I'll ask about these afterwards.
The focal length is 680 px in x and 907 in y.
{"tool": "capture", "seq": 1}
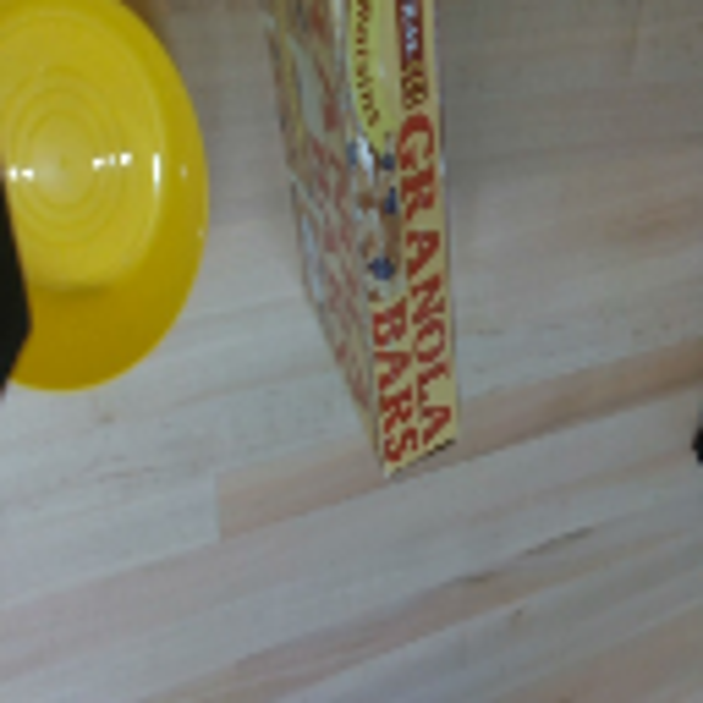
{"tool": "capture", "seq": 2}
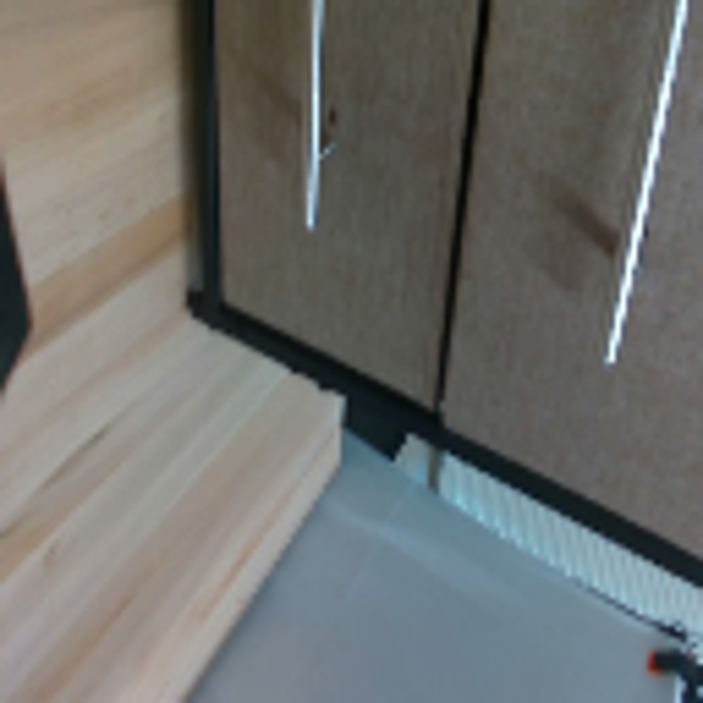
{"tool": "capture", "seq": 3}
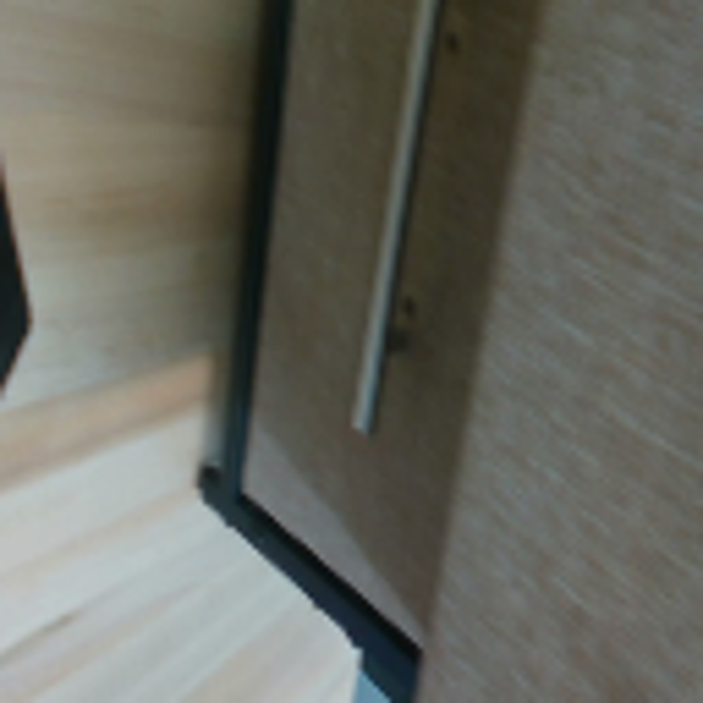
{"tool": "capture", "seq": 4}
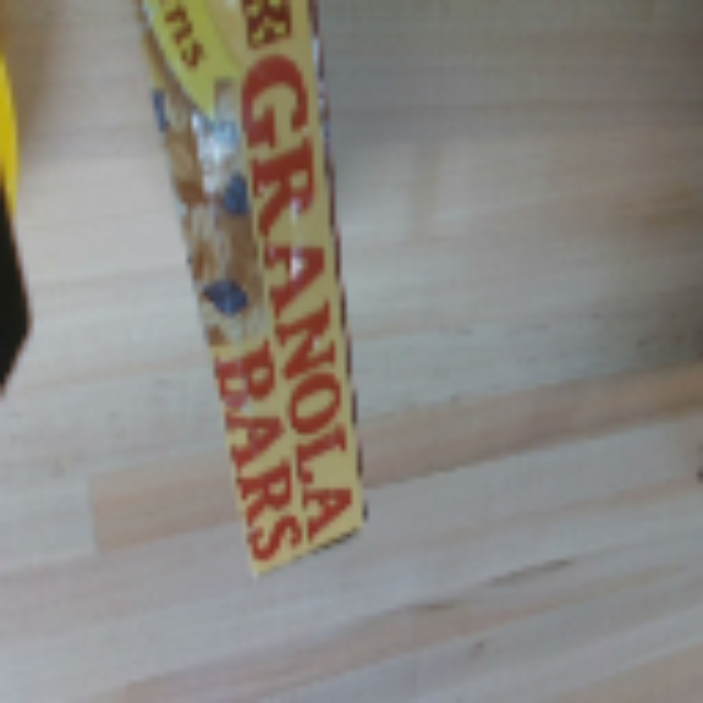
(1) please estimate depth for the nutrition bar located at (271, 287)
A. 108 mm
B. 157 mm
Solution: B
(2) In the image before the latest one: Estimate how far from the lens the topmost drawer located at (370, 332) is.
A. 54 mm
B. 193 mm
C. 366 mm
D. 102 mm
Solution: C
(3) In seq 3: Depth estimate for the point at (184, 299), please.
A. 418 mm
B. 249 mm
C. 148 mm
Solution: A
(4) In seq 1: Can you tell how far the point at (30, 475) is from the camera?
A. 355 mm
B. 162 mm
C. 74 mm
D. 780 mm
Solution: A
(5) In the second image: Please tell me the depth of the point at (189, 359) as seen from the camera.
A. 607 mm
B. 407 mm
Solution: A
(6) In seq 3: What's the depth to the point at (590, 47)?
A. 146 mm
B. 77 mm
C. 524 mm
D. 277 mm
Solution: D
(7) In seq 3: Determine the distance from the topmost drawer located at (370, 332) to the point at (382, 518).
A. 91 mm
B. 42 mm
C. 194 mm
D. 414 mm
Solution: A
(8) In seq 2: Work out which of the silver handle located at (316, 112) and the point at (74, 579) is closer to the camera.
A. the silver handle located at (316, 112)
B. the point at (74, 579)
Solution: A
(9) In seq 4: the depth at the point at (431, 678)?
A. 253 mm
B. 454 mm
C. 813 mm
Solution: B
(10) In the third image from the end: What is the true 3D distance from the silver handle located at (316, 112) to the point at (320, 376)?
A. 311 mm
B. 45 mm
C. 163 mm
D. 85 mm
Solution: C
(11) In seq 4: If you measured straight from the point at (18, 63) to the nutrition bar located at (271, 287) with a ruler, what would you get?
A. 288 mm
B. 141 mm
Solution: B
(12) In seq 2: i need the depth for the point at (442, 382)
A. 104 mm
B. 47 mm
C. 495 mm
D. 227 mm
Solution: C
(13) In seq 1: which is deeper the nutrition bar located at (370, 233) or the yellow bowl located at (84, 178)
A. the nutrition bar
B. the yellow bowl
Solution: B
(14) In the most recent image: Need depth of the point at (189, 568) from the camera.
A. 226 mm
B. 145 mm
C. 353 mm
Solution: C
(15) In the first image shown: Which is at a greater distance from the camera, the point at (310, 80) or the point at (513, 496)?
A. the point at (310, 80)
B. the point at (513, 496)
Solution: B
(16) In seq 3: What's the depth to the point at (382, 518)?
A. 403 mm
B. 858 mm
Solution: A
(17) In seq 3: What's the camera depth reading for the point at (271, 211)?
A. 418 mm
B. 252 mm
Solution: A
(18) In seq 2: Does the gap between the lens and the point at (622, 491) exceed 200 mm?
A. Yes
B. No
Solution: A
